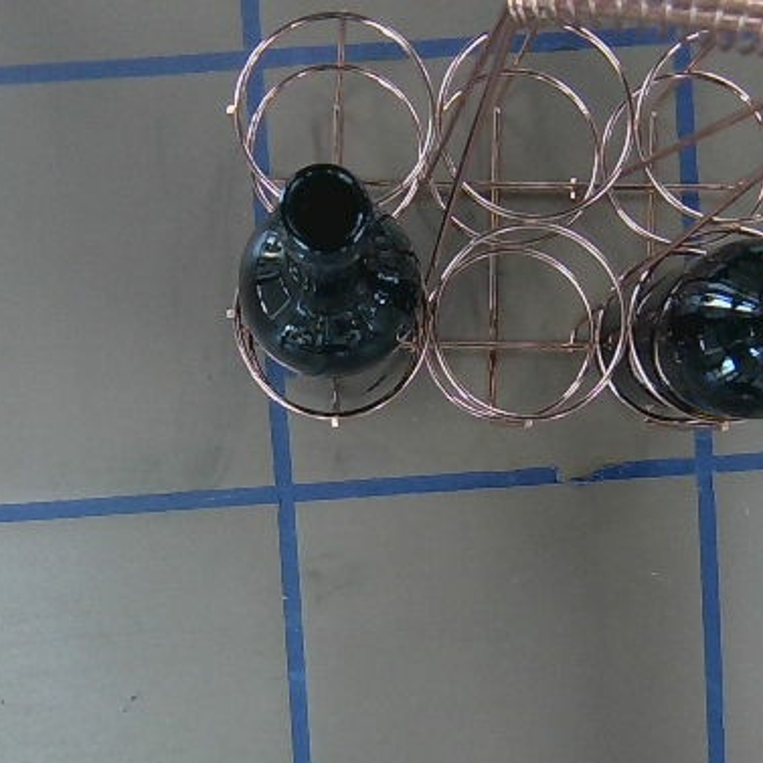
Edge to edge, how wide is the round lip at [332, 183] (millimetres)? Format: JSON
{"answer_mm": 25}
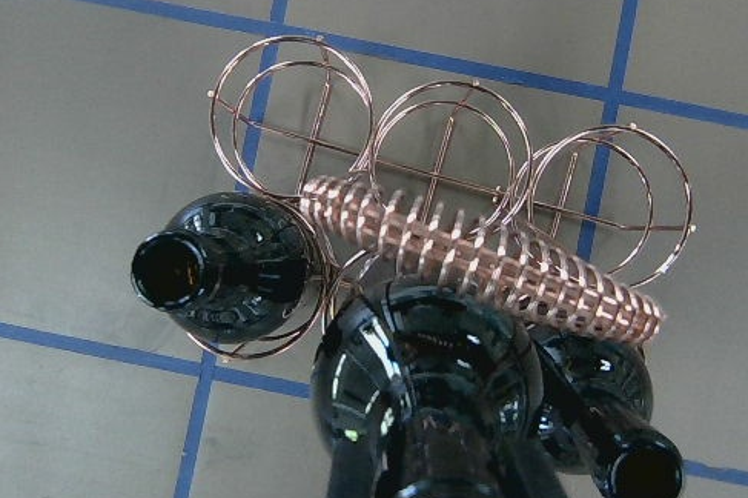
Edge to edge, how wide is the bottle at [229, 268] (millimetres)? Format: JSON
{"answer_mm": 70}
